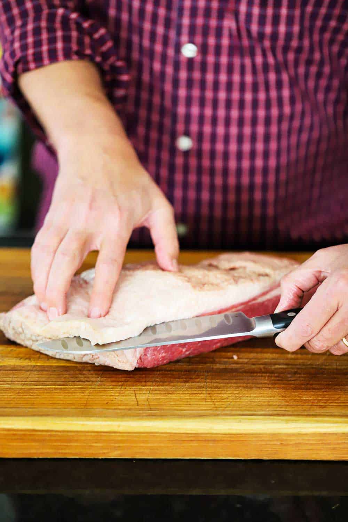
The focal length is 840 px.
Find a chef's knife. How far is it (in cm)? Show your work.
Location: (182, 333)
Edges: (40, 347), (295, 316)
Span in pixels = √((295 − 40)² + (347 − 316)²) = 257 px
Actual span ≈ 21.5 cm
Distance = focal length × actual span / span in pixels = 840 × 21.5 / 257 = 70.3 cm
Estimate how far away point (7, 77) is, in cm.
88.0
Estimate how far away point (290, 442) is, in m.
0.657
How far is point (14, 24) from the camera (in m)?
0.881
